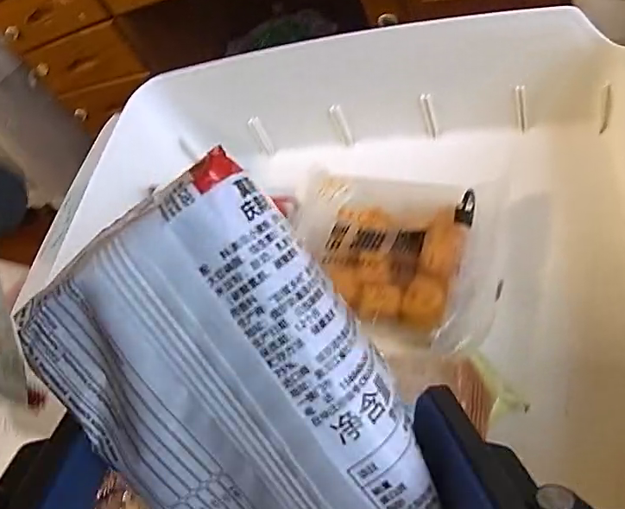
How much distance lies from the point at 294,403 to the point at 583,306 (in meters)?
0.210

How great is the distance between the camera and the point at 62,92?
1.156 m

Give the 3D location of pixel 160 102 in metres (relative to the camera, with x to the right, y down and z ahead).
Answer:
(-0.102, -0.103, 0.337)

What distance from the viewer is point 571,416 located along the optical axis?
0.217m

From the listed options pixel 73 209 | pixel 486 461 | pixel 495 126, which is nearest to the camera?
pixel 486 461

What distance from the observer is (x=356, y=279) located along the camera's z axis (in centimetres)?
26.1

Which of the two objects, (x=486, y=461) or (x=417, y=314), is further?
(x=417, y=314)

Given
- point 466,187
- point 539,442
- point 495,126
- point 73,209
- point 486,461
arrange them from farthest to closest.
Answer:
point 73,209 > point 495,126 > point 466,187 > point 539,442 > point 486,461

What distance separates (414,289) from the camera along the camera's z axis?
246 millimetres

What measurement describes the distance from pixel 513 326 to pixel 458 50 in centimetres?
15.1

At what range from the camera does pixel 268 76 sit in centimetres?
31.3

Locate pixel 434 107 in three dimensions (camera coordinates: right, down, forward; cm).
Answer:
(7.6, -9.0, 31.2)

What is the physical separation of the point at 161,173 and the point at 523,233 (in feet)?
0.763

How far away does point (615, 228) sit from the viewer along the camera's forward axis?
256mm

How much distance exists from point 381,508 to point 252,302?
46 millimetres

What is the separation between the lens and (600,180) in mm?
274

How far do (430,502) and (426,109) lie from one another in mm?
263

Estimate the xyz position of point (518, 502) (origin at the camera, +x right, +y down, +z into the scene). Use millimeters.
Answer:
(34, 39, 73)

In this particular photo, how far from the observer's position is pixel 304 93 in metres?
0.322

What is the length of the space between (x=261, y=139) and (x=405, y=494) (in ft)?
0.996

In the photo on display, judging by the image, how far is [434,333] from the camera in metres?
0.240

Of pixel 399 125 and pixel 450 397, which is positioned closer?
pixel 450 397
